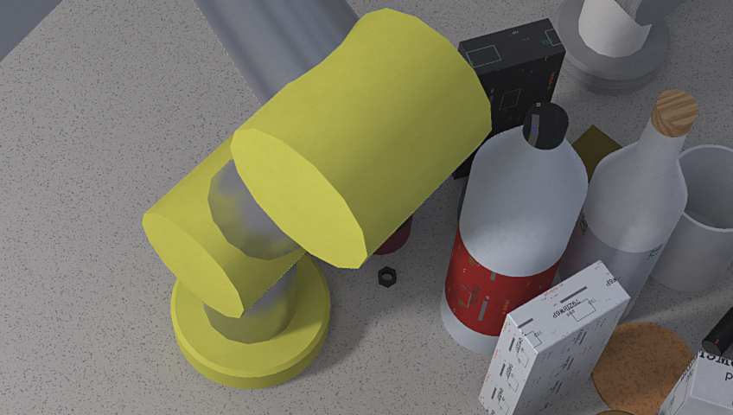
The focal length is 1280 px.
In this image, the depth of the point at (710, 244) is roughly 1099 mm.
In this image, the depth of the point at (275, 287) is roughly 1018 mm.
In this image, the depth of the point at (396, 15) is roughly 747 mm.
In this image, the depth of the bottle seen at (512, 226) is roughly 937 mm.
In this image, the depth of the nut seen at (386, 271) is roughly 1168 mm.
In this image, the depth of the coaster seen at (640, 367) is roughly 1134 mm.
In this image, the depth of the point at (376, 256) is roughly 1181 mm.
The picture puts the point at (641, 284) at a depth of 1095 mm.
